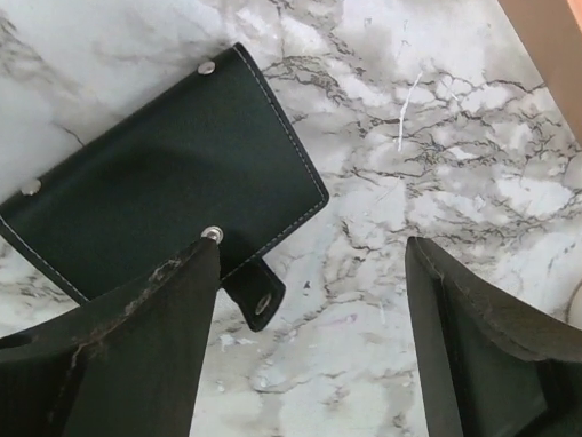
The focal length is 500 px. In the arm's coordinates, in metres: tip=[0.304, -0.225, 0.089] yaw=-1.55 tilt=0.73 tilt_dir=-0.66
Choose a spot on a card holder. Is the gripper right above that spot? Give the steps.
Card holder: at (200, 168)
Where the gripper would land: (244, 189)
Error right in the picture ≈ -0.017 m
Error up in the picture ≈ 0.010 m
Picture right, in the arm's axes = (cos(yaw), sin(yaw)) = (cos(-1.55), sin(-1.55)) = (0.021, -1.000)
Picture up, in the arm's axes = (-sin(yaw), cos(yaw)) = (1.000, 0.021)
Move = error right × picture right + error up × picture up = -0.017 × (0.021, -1.000) + 0.010 × (1.000, 0.021) = (0.010, 0.017) m
Target = tip + move = (0.304, -0.225) + (0.010, 0.017) = (0.314, -0.208) m
Distance to move = √(0.010² + 0.017²) = 0.01972 m
Lined up (within 0.02 m)? 0.01972 < 0.02, so yes
